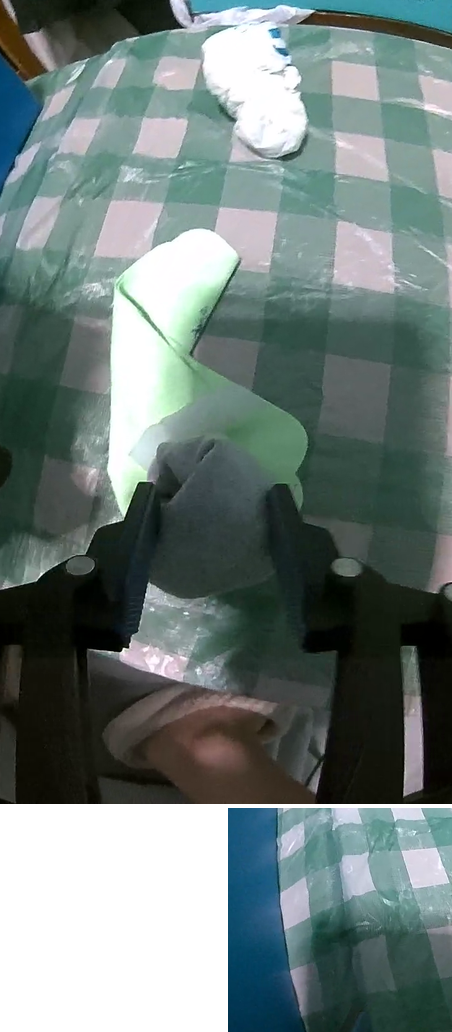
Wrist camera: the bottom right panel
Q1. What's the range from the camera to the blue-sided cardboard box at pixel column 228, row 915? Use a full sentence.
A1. The camera is separated from the blue-sided cardboard box at pixel column 228, row 915 by 5.1 in.

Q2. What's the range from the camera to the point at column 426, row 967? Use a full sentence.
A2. The camera is separated from the point at column 426, row 967 by 6.2 in.

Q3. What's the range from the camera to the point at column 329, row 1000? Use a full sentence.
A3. The camera is separated from the point at column 329, row 1000 by 6.7 in.

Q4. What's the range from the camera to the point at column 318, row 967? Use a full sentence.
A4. The camera is separated from the point at column 318, row 967 by 7.1 in.

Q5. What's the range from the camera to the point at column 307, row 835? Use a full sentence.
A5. The camera is separated from the point at column 307, row 835 by 8.9 in.

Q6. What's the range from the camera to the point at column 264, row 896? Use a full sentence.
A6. The camera is separated from the point at column 264, row 896 by 7.4 in.

